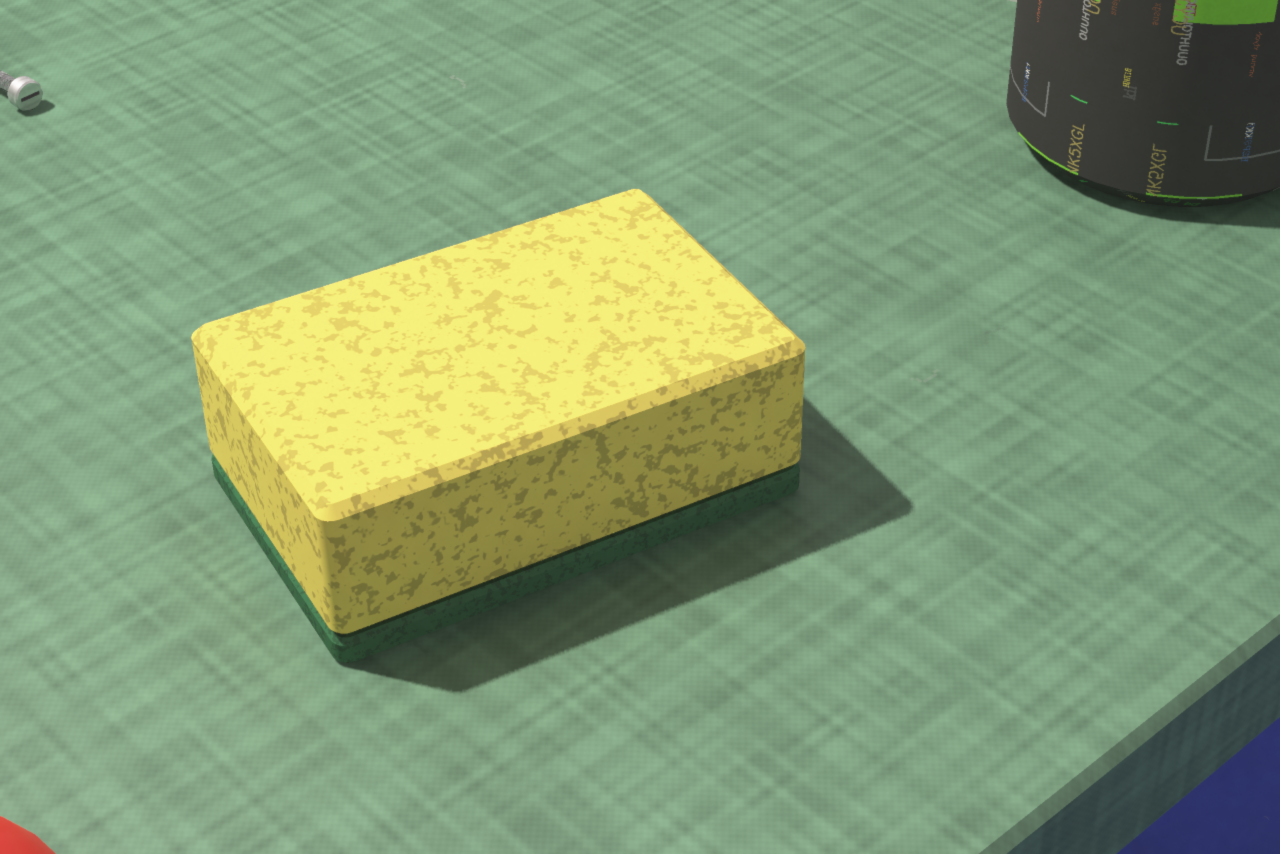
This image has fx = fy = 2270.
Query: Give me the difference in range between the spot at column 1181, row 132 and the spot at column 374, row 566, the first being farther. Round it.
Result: around 10 cm
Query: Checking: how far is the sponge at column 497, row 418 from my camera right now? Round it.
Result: around 39 cm
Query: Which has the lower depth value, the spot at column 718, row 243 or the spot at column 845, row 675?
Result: the spot at column 845, row 675
